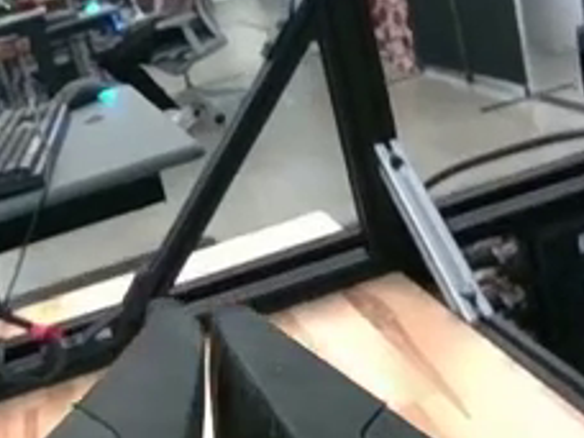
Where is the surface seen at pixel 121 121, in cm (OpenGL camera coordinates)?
(-25.1, 14.3, -118.9)

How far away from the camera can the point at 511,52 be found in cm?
399.9

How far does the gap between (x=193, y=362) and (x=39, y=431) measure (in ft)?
1.745

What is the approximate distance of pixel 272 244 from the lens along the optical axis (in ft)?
2.600

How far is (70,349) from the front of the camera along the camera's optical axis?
632 mm

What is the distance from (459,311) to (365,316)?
0.068m

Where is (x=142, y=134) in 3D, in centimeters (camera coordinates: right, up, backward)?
(-20.3, 11.4, -109.7)

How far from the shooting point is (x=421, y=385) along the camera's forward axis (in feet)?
1.762

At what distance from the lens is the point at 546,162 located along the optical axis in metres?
0.792

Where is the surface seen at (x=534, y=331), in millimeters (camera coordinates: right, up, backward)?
(190, -91, -726)

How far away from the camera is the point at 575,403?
49.5cm

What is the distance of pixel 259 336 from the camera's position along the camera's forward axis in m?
0.094

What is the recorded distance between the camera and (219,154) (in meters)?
0.635

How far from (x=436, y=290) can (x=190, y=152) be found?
16.71 inches

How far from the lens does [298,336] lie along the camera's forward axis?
62.6 centimetres
